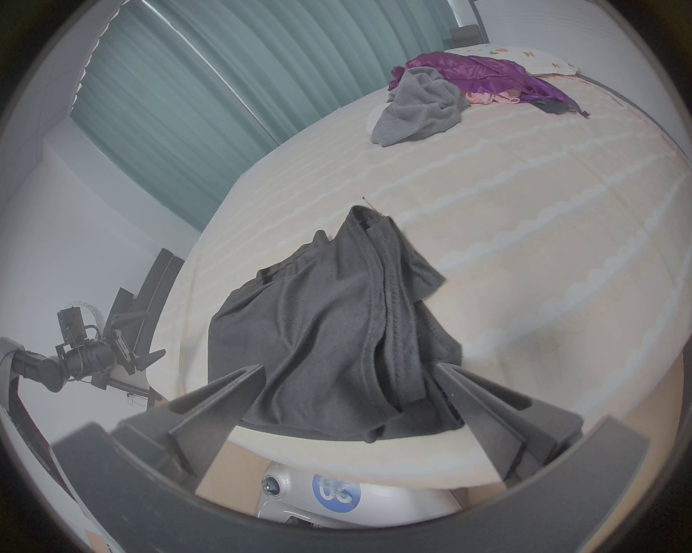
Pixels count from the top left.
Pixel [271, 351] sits 18 cm from the camera.
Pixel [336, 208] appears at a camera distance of 29 cm.
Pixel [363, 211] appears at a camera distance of 21 cm.
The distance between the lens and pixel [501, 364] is 10 cm.
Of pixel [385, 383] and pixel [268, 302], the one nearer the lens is pixel [385, 383].
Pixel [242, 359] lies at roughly 20 cm from the camera.
